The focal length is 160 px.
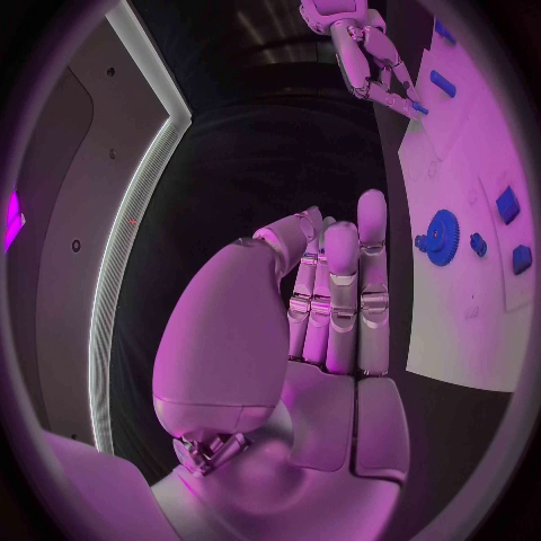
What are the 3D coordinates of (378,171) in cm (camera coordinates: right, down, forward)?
(53.1, -39.9, 59.7)

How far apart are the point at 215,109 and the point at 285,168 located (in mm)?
1178

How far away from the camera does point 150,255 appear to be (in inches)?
36.12

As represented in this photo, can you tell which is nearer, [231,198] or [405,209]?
[405,209]

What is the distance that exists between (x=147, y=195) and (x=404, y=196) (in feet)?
5.578

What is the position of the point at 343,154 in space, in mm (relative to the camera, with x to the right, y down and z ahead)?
(374, -491, 669)

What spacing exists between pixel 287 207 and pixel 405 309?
1.920 feet

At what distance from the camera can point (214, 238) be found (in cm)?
77.3

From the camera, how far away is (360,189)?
608 mm

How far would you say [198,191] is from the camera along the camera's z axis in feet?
2.959

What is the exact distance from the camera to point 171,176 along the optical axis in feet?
3.530

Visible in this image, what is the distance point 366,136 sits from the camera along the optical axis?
652 mm

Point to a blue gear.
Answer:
[441,237]

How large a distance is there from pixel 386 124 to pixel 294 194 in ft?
1.515

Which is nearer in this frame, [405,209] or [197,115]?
[405,209]

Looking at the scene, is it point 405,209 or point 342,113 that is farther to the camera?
point 342,113

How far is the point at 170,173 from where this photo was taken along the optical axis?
1101 mm

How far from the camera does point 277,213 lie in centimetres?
69.8
